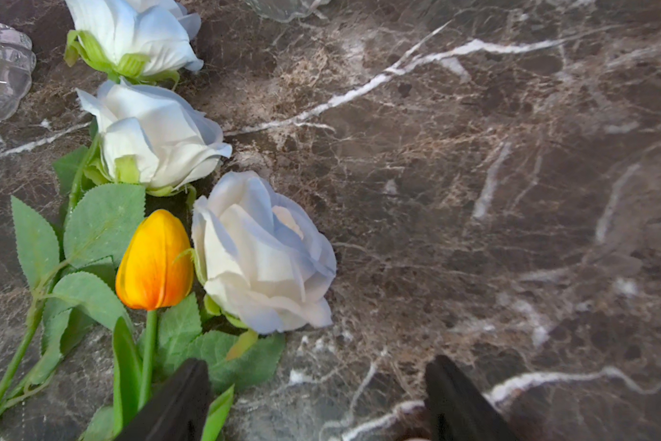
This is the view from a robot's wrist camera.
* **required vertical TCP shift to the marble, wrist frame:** Up: 42 millimetres.
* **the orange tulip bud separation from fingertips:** 93 millimetres.
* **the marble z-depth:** 175 millimetres.
